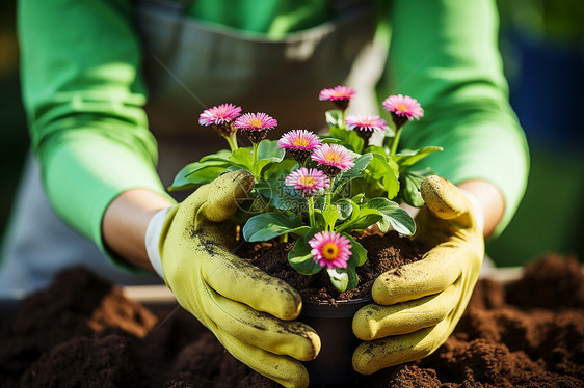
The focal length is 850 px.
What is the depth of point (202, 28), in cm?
108.7
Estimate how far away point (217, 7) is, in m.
1.098
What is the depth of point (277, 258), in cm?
73.3
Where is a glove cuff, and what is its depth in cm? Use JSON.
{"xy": [155, 240], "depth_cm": 80.6}
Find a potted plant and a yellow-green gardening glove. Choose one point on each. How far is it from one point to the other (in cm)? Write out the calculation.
Potted plant: at (319, 200), depth ~ 72.8 cm
Yellow-green gardening glove: at (424, 283), depth ~ 70.8 cm
Difference across the image ~ 11.1 cm
Depth difference = 72.8 - 70.8 = 2.0 cm
Total distance = sqrt(difference across the image**2 + depth difference**2) = sqrt(11.1**2 + 2.0**2) = 11.3 cm
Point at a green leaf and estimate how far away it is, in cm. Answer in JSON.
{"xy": [269, 226], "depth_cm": 70.7}
